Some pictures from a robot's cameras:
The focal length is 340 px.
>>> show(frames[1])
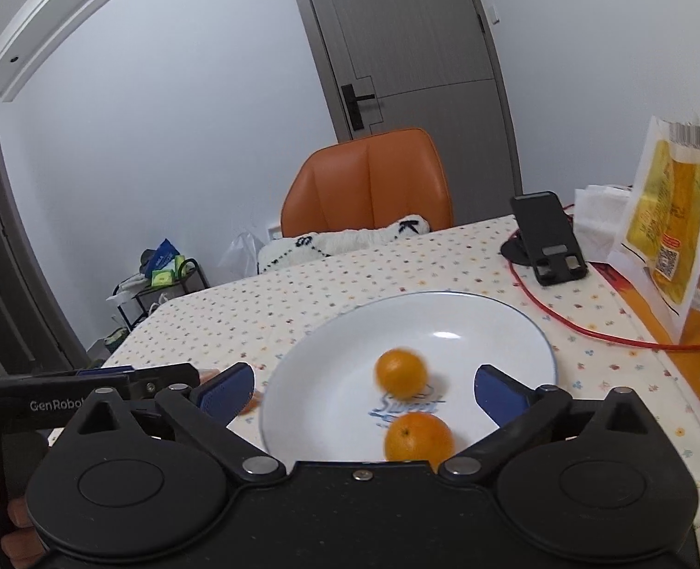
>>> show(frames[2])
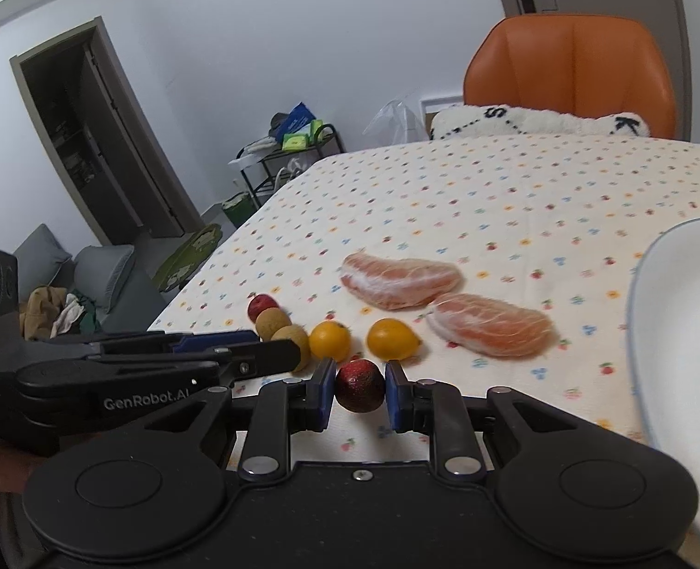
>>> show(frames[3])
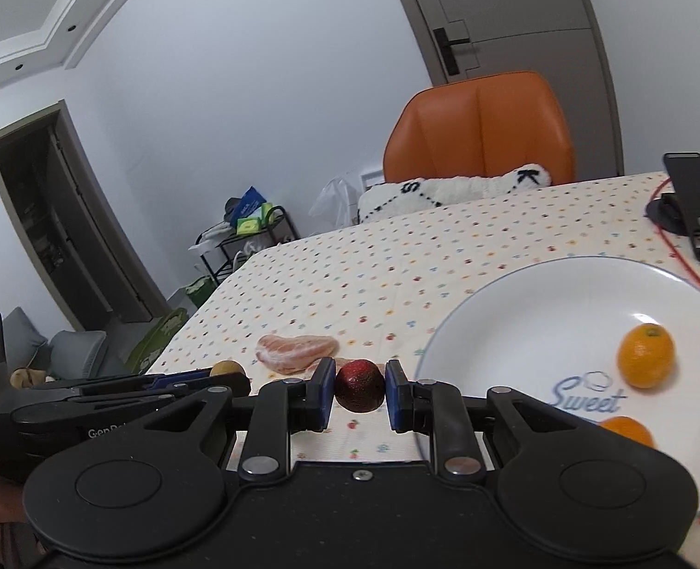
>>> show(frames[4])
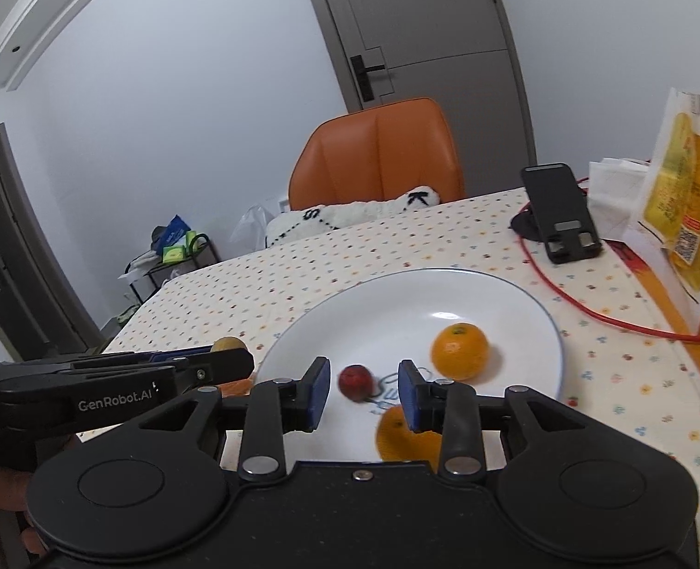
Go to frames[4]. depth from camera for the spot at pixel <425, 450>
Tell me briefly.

The camera is 6.0 inches from the spot at pixel <425, 450>.

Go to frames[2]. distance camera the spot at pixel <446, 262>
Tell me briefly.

Roughly 8.8 inches from the viewpoint.

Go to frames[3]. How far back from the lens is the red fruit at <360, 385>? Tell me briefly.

That's 4.8 inches.

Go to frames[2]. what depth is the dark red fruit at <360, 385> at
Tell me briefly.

4.9 inches or so.

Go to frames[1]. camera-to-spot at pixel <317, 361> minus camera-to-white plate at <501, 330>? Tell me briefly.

By about 1.5 inches.

